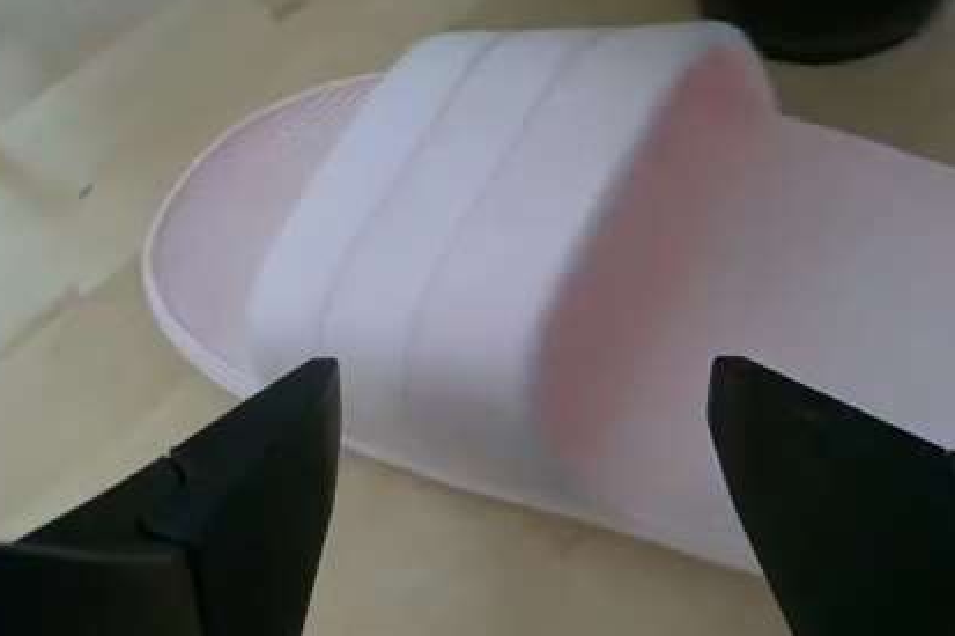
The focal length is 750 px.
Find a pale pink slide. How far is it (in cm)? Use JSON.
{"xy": [532, 220], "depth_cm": 11.7}
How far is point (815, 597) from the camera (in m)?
0.080
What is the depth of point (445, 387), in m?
0.118
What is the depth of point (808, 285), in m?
0.145
